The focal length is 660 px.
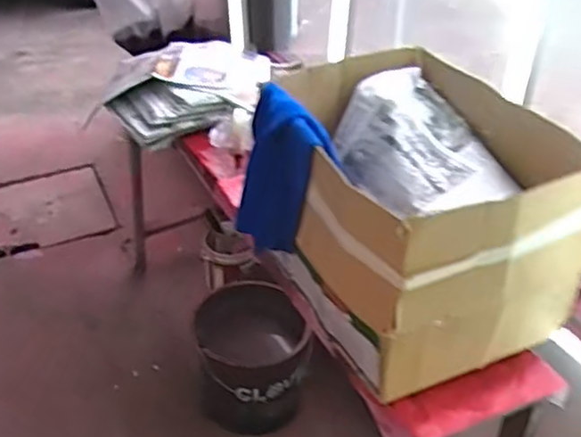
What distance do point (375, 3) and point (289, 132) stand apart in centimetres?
66.0

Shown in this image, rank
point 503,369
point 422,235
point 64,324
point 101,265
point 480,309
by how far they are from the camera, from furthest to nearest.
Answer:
point 101,265 > point 64,324 > point 503,369 > point 480,309 > point 422,235

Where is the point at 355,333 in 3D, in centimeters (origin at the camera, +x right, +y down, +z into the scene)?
(9.0, 16.1, 93.3)

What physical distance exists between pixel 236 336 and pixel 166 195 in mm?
648

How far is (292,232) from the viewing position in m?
1.016

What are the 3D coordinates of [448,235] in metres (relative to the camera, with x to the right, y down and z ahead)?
(0.189, 0.022, 0.819)

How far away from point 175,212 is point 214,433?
0.818 m

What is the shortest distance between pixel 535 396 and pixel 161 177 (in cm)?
147.0

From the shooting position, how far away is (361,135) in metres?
1.127

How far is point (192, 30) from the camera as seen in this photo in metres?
2.634

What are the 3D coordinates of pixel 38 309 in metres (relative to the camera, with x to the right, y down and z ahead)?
(-0.858, 0.306, 2.176)

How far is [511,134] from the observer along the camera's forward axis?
1.053 meters

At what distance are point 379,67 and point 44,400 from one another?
129.0 centimetres

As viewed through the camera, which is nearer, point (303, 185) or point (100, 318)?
point (303, 185)

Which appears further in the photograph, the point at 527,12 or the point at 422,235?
the point at 527,12

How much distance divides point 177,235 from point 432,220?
1.574m

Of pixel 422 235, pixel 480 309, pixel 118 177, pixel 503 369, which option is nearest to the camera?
pixel 422 235

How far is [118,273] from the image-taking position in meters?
2.337

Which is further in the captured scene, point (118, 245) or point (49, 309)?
point (118, 245)

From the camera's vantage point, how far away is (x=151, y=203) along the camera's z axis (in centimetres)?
219.6

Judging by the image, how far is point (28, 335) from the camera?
2.032 m

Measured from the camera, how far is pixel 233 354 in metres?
1.760

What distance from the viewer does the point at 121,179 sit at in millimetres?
2748
